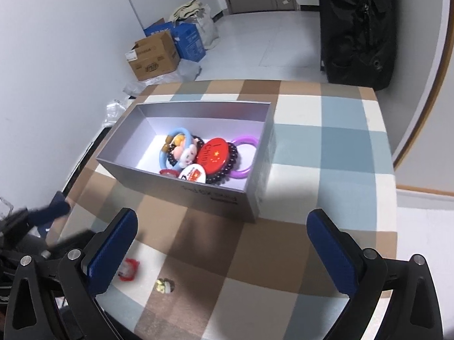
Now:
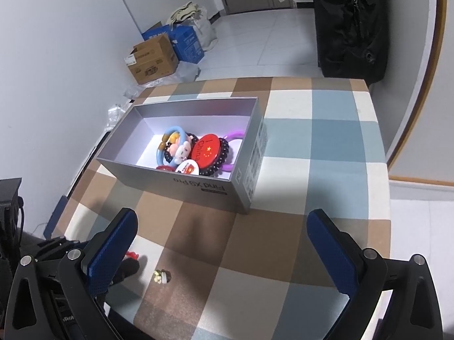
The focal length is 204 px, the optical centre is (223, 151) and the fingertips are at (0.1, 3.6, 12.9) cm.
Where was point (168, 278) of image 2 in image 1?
[172, 288]
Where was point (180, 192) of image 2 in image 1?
[185, 198]
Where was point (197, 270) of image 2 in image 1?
[203, 280]
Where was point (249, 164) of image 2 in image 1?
[261, 172]
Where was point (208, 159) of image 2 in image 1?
[216, 164]
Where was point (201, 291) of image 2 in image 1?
[207, 301]
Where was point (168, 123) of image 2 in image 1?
[172, 124]
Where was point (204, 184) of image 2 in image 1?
[216, 194]
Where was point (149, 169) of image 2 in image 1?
[152, 174]
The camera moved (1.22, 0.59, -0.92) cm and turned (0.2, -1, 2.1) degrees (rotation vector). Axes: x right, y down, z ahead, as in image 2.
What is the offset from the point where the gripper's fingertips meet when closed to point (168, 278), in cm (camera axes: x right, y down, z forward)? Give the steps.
Match in image 1: (172, 288)
Lens distortion: large, but it has little effect on this depth
Without the rotation = (172, 288) rotated by (-0.2, 1, -2.1) degrees = (181, 290)
Disparity in x = 181 - 168 = 13 px
Pixels from centre = 181 - 223 = -42 px
Depth = (focal length × move right - pixels from centre × move ahead) / disparity = (204 × 1.22 - (-42) × (-0.92)) / 13 = (248.88 - 38.64) / 13 = 210.24 / 13 = 16.2 cm
Right of the camera ≈ -5.2 cm
Down from the camera ≈ 12.2 cm
From the fingertips = (right, down, depth) - fingertips = (-5.2, 12.2, 16.2) - (0.1, 3.6, 12.9) = (-5.3, 8.6, 3.3) cm
If I closed now, would that point be between the fingertips? no
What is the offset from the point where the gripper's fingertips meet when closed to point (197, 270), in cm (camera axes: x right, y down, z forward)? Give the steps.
Match in image 1: (203, 280)
Lens distortion: too large to triangulate
Depth ≈ 16.0 cm
Right of the camera ≈ -2.3 cm
Down from the camera ≈ 10.8 cm
From the fingertips = (right, down, depth) - fingertips = (-2.3, 10.8, 16.0) - (0.1, 3.6, 12.9) = (-2.4, 7.2, 3.1) cm
If I closed now, would that point be between the fingertips? no
